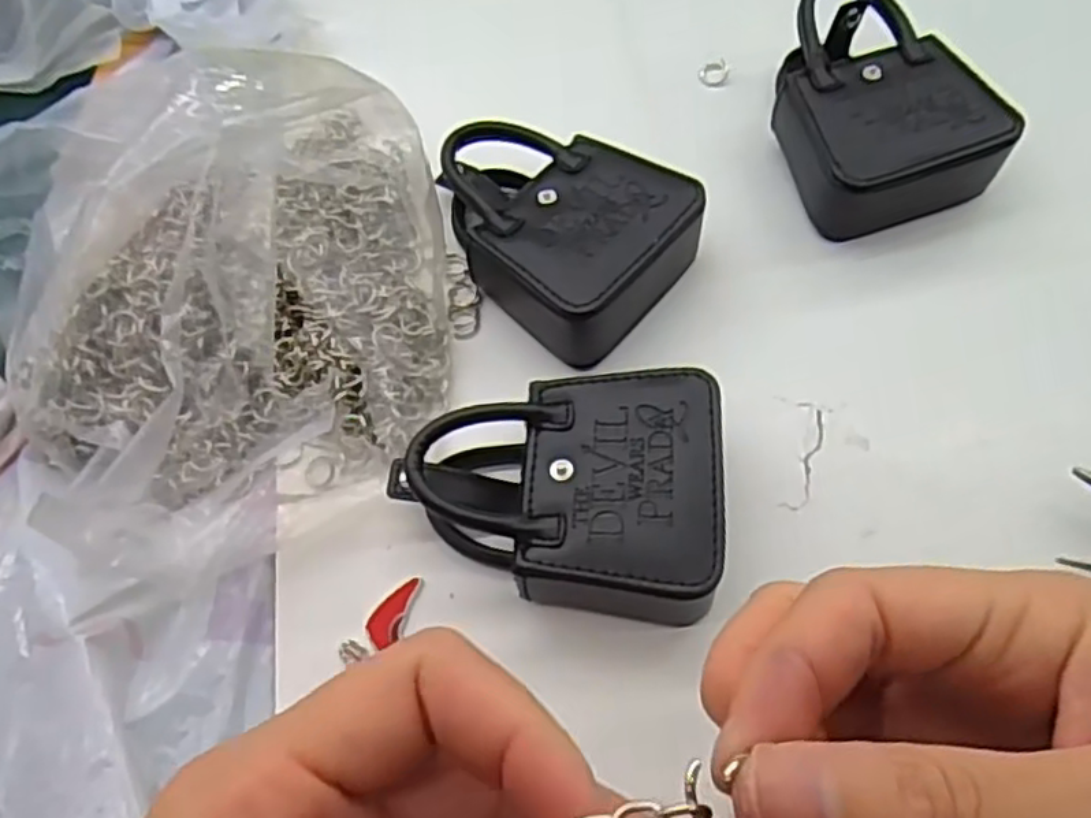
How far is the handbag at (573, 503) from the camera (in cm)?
28.2
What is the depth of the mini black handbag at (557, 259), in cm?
33.3
